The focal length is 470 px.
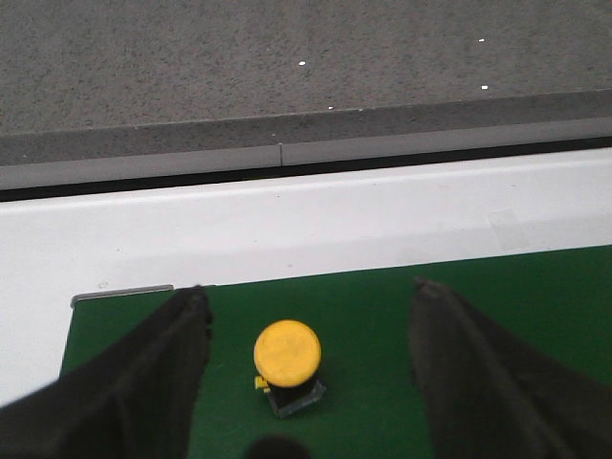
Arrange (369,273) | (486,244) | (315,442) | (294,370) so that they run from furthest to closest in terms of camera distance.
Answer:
(486,244) → (369,273) → (315,442) → (294,370)

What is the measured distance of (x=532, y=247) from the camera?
485 millimetres

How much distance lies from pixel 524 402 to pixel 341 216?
1.422 ft

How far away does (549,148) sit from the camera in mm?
570

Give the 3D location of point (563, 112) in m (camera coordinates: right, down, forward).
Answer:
(0.277, -0.103, 0.508)

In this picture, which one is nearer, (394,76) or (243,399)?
(243,399)

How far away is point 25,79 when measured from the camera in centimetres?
45.6

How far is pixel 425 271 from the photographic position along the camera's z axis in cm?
38.0

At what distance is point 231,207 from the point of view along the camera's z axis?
1.668ft

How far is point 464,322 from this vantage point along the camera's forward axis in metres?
0.09

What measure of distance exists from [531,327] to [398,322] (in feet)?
0.32

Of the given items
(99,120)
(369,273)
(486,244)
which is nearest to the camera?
(369,273)

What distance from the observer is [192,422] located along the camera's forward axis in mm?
313

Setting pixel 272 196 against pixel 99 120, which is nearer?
pixel 99 120

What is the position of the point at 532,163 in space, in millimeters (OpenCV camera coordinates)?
(266, -53, 555)

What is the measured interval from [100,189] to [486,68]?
0.44m

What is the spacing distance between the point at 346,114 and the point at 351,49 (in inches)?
3.59

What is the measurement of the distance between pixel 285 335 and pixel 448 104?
0.30m

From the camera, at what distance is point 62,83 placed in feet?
1.50

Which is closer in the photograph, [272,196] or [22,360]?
[22,360]

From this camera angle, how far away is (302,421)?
1.022 ft

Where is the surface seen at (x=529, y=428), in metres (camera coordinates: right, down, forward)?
(0.032, 0.032, 0.068)

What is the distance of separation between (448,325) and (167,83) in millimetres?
431
